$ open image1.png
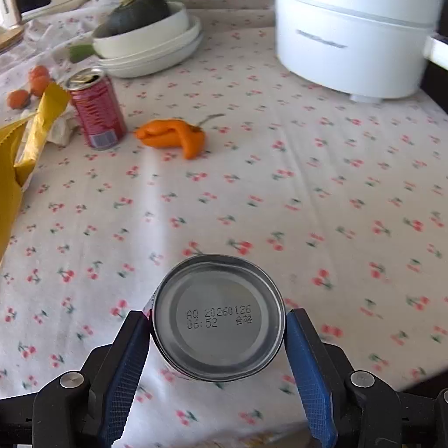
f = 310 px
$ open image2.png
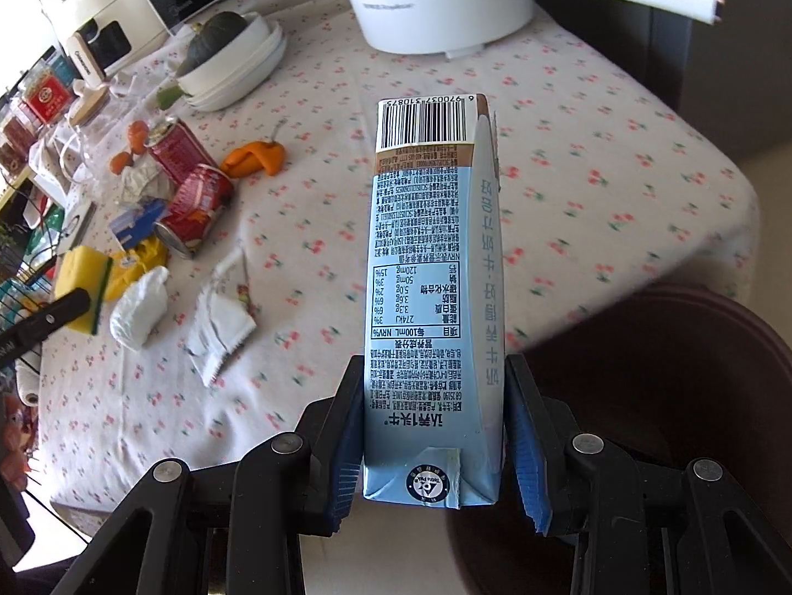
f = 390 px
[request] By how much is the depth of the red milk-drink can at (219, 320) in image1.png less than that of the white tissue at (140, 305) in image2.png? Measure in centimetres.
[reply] 15.5 cm
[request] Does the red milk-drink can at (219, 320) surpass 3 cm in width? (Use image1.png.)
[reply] yes
